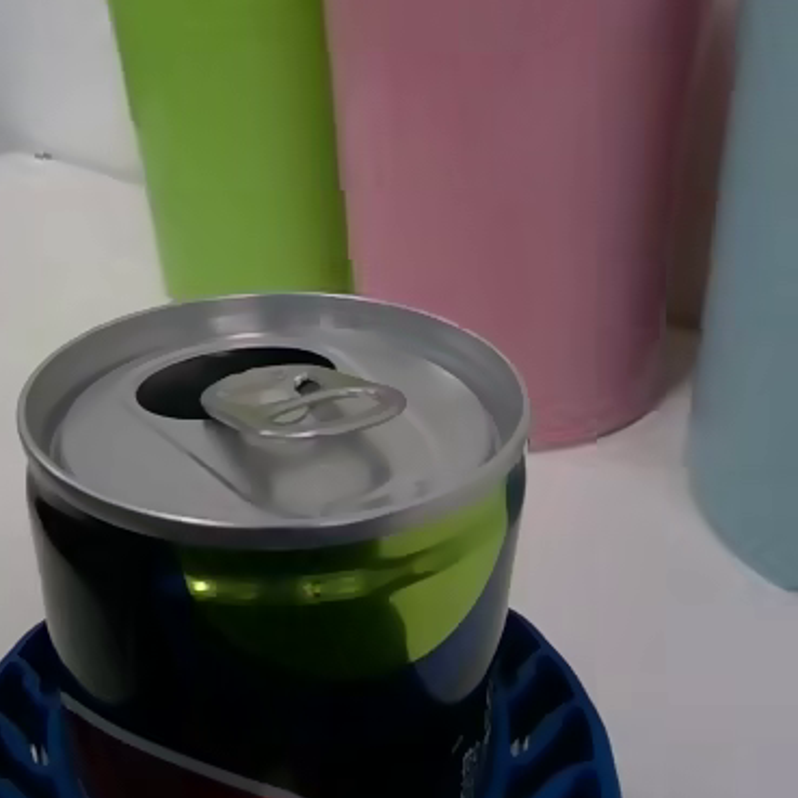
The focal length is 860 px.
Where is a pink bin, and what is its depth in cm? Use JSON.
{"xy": [511, 120], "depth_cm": 30.8}
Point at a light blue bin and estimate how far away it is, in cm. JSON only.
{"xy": [749, 403], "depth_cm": 28.8}
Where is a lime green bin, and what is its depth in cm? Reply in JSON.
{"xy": [221, 52], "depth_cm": 40.9}
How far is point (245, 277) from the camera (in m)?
0.47
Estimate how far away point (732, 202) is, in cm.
28.0
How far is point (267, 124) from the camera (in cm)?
42.5
